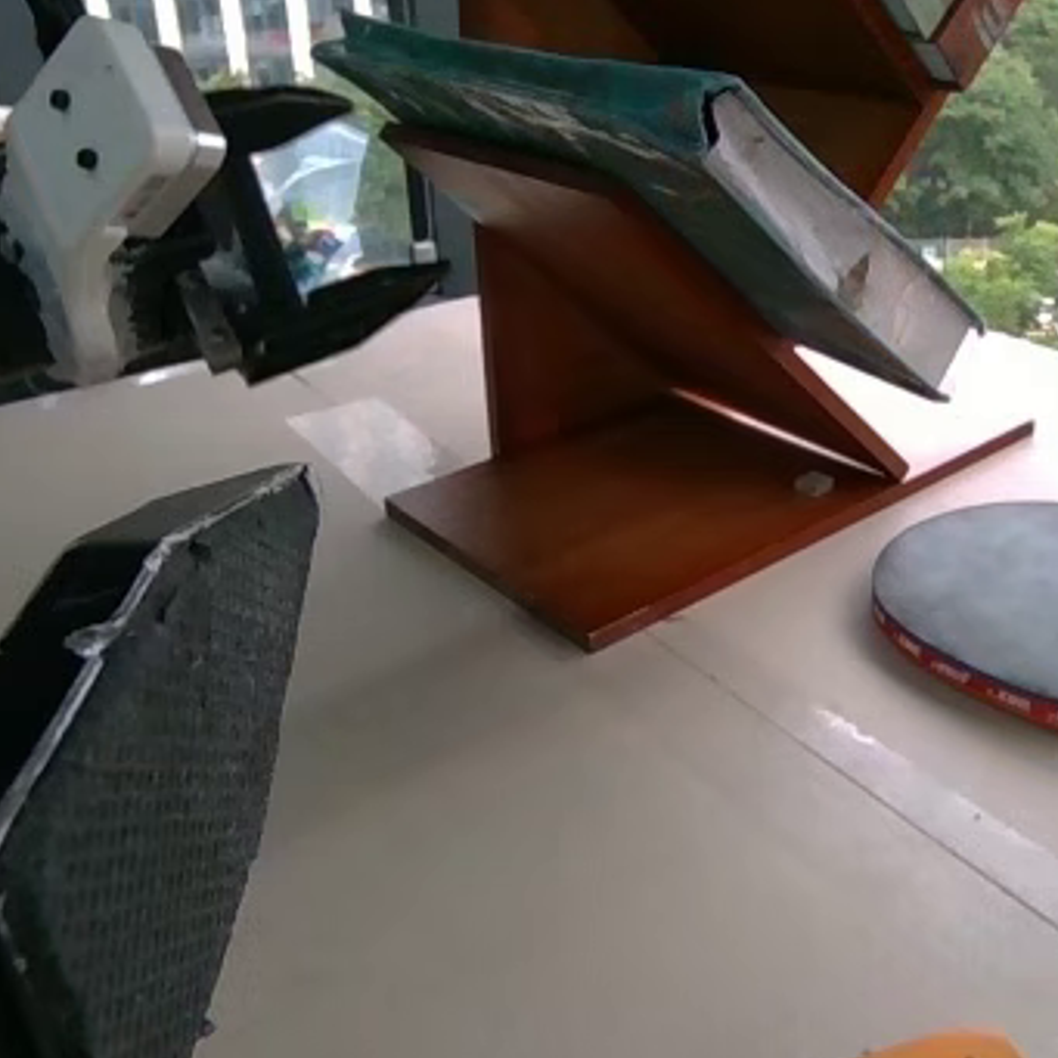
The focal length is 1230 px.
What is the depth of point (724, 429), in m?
0.580
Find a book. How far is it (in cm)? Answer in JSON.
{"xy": [690, 138], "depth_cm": 32.2}
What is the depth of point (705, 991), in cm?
30.0
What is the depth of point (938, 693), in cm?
40.4
